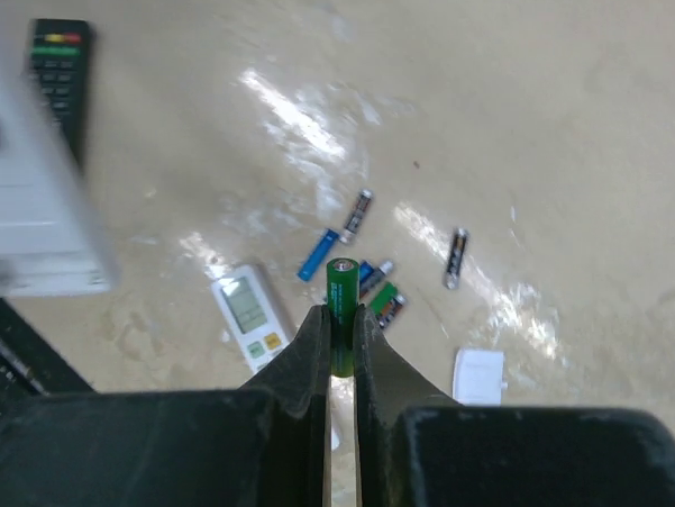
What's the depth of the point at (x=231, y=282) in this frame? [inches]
around 12.8 in
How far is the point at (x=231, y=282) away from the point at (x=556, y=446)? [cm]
around 30.8 cm
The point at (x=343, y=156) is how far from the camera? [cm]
around 33.5 cm
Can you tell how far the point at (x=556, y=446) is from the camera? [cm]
around 3.1 cm
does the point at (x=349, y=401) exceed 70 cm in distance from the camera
no
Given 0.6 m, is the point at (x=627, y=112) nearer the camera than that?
yes
